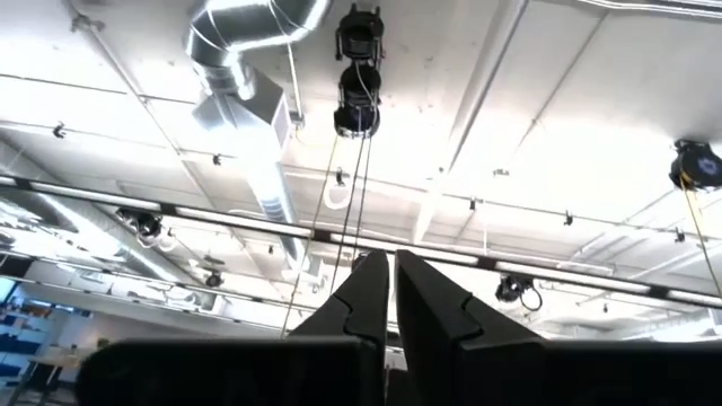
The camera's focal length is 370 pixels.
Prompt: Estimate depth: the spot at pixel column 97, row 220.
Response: 4.47 m

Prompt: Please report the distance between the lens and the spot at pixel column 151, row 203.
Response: 2.98 m

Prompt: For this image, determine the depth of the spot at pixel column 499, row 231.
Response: 4.02 m

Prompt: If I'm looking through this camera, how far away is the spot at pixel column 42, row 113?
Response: 3.45 m

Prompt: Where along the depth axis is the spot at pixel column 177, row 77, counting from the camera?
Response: 2.72 m

